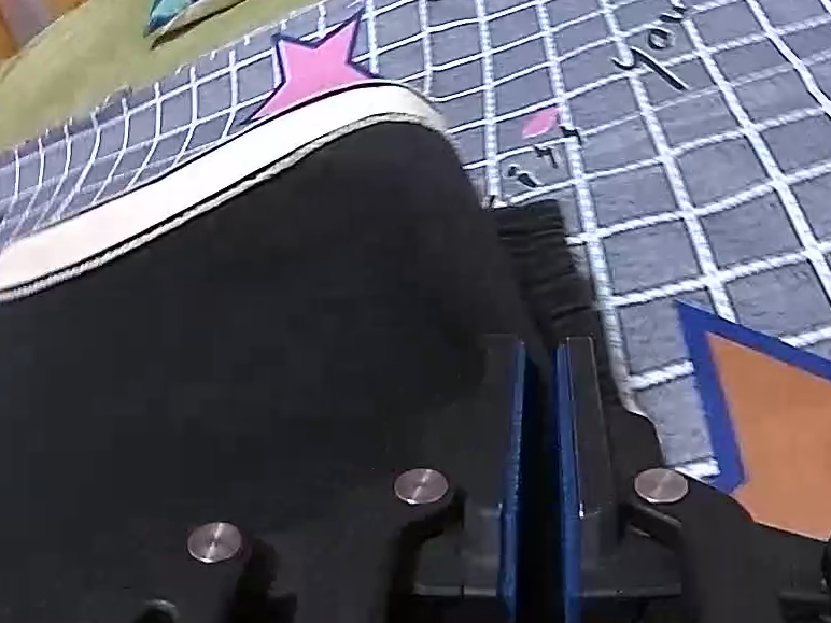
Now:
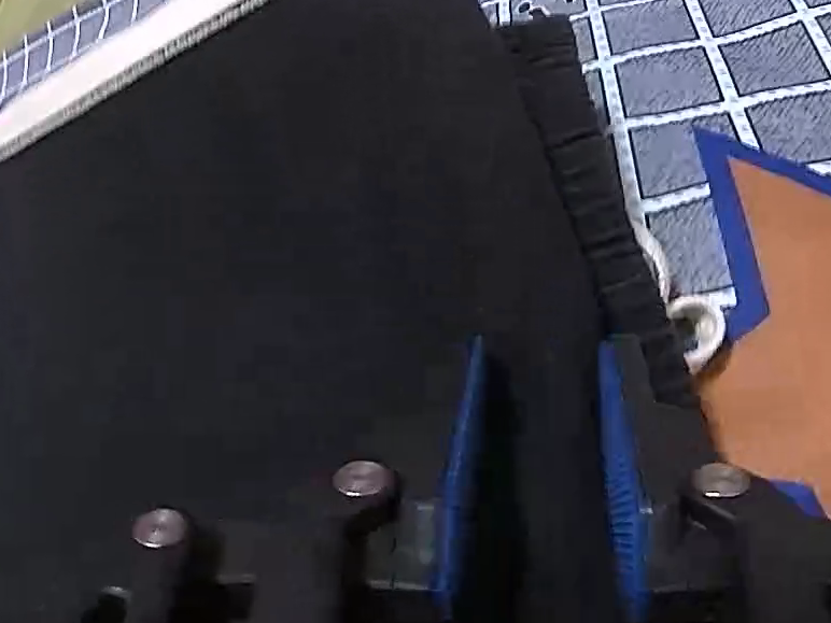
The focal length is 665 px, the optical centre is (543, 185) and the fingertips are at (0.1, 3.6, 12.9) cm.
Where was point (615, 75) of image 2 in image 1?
[601, 249]
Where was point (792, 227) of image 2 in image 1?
[766, 400]
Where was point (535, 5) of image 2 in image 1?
[522, 170]
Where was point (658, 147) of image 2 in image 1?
[643, 324]
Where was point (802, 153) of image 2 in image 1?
[776, 326]
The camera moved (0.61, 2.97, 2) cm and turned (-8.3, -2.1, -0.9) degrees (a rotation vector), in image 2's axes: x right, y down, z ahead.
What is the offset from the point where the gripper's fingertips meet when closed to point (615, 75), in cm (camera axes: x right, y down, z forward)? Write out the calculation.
Same point in image 1: (601, 249)
Lens distortion: small
Without the rotation = (601, 249) rotated by (8.3, 2.1, 0.9) degrees = (625, 154)
Disparity in y = 154 − 75 = 79 px
Pixels from centre = 154 − 185 = -31 px
Depth = (focal length × move down − pixels from centre × move ahead) ÷ disparity = (665 × 2.97 − (-31) × 2) ÷ 79 = (1975.05 − (-62)) ÷ 79 = 2037.05 ÷ 79 = 25.8 cm
Right of the camera = (x − centre x) × depth ÷ focal length = (615 − 543) × 25.8 ÷ 665 = 2.8 cm
Down from the camera = (y − centre y) × depth ÷ focal length = (75 − 185) × 25.8 ÷ 665 = -4.3 cm
From the fingertips = (right, down, depth) − fingertips = (2.8, -4.3, 25.8) − (0.1, 3.6, 12.9) = (2.7, -7.9, 12.9) cm
Between the fingers? no
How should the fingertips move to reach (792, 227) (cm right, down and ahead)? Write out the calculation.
Same point in image 1: (766, 400)
Lens distortion: too large to triangulate
Depth by eye ≈ 18.7 cm
Right of the camera ≈ 7.4 cm
Down from the camera ≈ 1.2 cm
From the fingertips = (right, down, depth) − fingertips = (7.4, 1.2, 18.7) − (0.1, 3.6, 12.9) = (7.3, -2.4, 5.8) cm
Between the fingers? no
